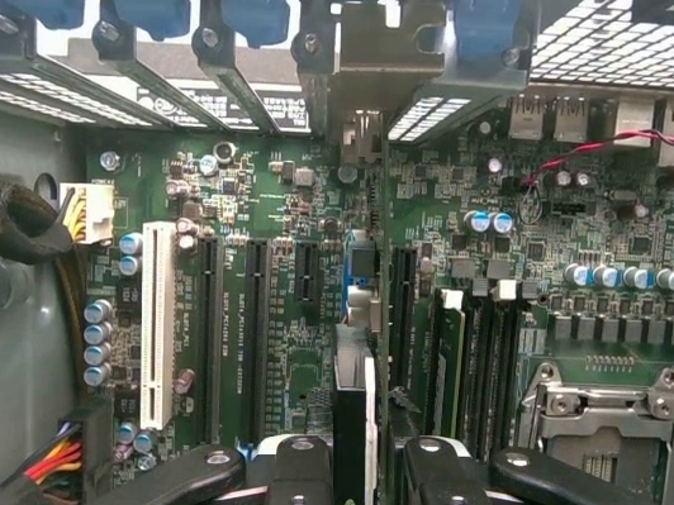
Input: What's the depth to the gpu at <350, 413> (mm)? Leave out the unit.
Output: 131
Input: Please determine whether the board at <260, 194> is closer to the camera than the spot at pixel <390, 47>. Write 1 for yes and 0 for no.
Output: 0
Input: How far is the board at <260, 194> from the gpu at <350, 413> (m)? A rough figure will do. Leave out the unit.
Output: 0.11
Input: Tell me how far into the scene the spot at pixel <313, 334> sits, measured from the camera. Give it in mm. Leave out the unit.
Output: 218
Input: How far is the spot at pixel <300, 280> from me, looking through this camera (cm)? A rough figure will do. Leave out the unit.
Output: 21
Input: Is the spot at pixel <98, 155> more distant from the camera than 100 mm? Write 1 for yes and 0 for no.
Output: 1
